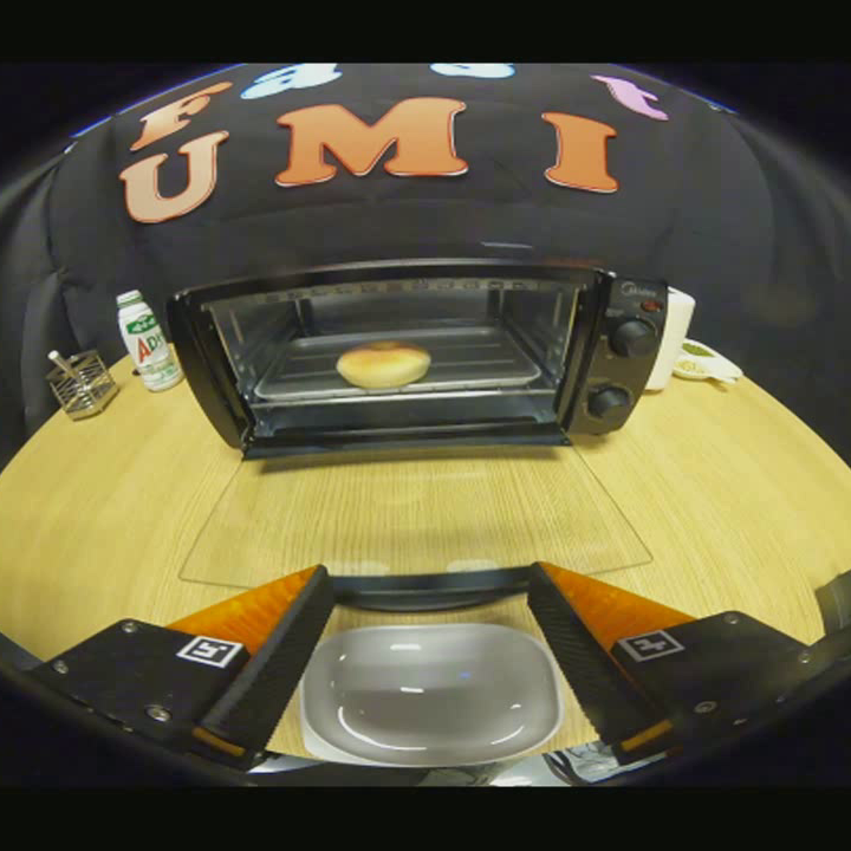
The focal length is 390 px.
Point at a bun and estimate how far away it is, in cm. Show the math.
Position in the image: (383, 364)
Endpoints: (339, 371), (429, 361)
Span in pixels = sqrt((429 - 339)**2 + (371 - 361)**2) = 91 px
Physical span ~ 7.3 cm
Distance from the camera = focal length * physical span / span in pixels = 390 * 7.3 / 91 = 31.3 cm
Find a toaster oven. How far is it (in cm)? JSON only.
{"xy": [625, 355], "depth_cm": 26.1}
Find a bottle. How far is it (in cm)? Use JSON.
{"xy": [149, 343], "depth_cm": 44.8}
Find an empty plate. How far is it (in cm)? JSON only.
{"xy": [430, 697], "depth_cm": 16.9}
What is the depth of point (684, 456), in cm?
34.8
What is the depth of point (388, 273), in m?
0.230
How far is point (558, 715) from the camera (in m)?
0.151
